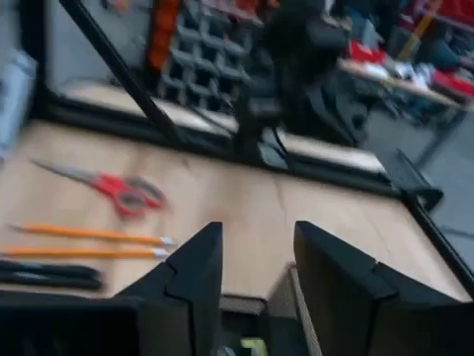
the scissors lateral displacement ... left: 14 cm
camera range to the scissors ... 44 cm
